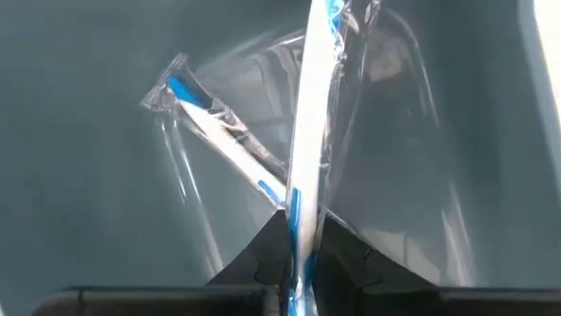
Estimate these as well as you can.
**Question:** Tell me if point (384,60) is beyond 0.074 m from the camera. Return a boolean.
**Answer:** true

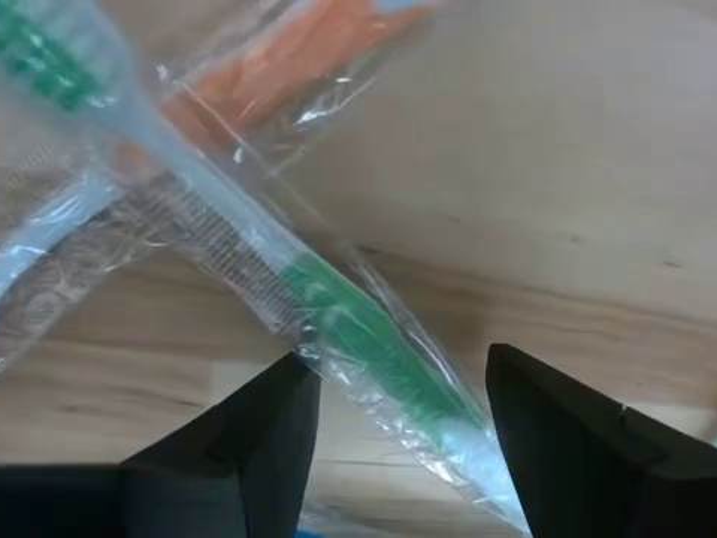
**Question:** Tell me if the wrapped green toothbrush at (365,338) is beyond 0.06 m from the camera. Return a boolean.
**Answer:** true

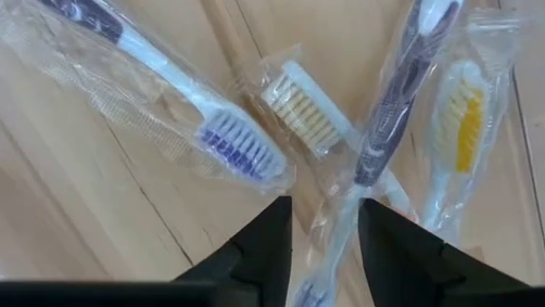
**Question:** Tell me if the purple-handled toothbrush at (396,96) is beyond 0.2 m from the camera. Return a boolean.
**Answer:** false

